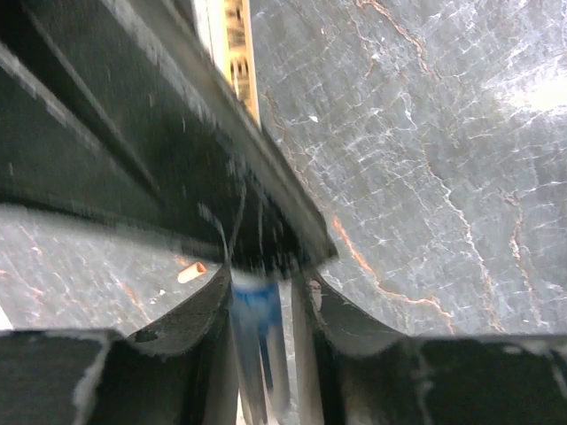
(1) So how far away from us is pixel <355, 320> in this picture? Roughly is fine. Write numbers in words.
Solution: Eight centimetres.
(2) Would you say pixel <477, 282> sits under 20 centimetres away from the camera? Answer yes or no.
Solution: No.
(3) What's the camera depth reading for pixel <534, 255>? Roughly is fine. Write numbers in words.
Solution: Twenty-seven centimetres.
